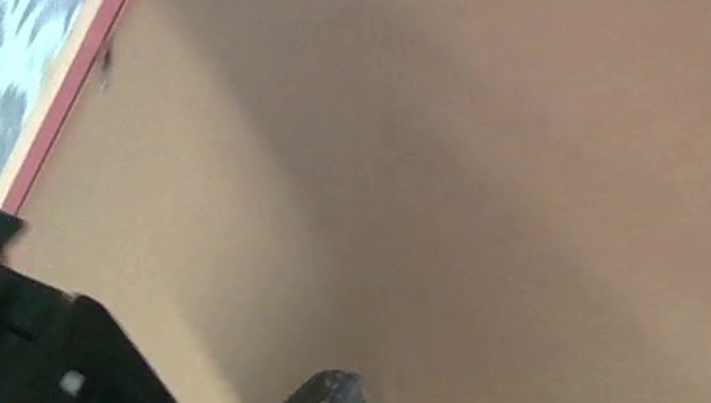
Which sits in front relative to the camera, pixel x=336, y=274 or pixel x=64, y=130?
Pixel x=336, y=274 is closer to the camera.

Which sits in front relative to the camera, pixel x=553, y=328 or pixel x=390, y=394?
Pixel x=553, y=328 is closer to the camera.

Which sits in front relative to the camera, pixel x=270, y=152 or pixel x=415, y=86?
Pixel x=415, y=86 is closer to the camera.

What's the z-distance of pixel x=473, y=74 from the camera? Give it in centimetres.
Roughly 23 cm.

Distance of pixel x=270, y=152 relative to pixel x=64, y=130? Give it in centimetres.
roughly 17 cm

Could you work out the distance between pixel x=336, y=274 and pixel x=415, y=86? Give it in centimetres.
I get 6 cm.

